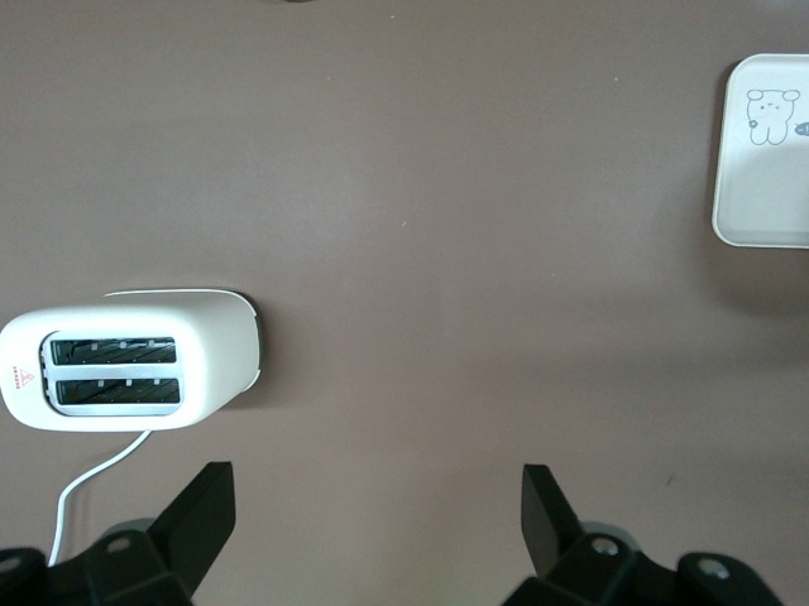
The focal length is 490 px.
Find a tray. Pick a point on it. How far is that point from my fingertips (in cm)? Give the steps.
Where the fingertips would meet: pixel (377, 493), depth ≈ 16.4 cm
Tray: pixel (762, 173), depth ≈ 58.6 cm
Ahead = object depth - fingertip depth = 58.6 - 16.4 = 42.2 cm
Right of the fingertips ≈ 43.8 cm
Down from the fingertips ≈ -22.5 cm
Straight-line distance = √(ahead² + right² + down²) = √(42.2² + 43.8² + (-22.5)²) = 64.9 cm
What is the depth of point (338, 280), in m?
0.623
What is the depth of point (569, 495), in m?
0.643
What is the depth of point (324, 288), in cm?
62.4
